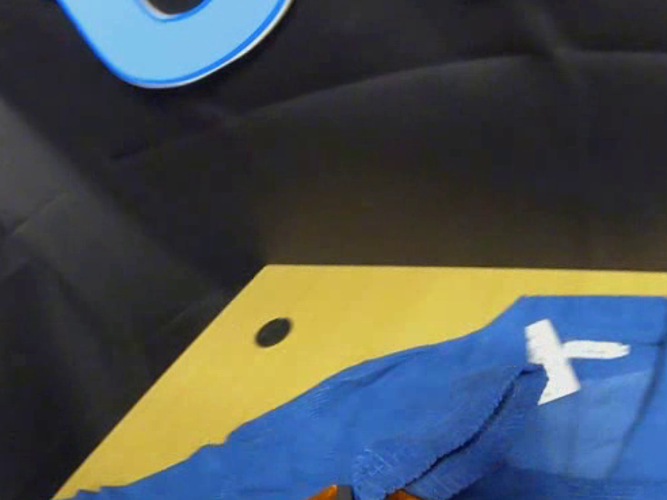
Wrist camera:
Give the 3D distance separating pixel 6,201 and pixel 255,331.
536 mm
Estimate how far from the lens pixel 119,496 is.
353 mm
Determine whether pixel 126,198 is located at a distance greater than 500 mm from the camera.
yes
How far is pixel 284,141 from me, looking through this camera?
457 mm
